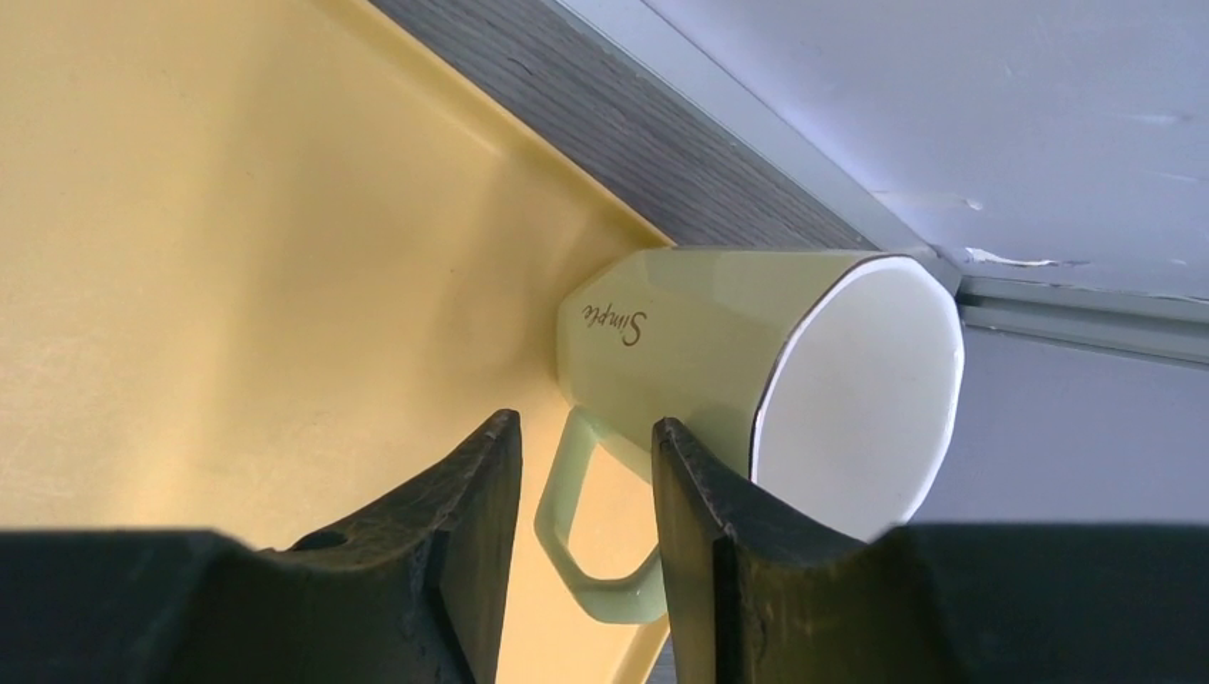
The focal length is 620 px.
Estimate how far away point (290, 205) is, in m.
0.171
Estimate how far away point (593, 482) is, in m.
0.252
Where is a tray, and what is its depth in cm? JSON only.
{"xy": [304, 238], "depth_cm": 17.5}
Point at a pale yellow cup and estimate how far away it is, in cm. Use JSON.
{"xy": [820, 405], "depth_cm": 18.2}
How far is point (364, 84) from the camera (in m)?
0.175
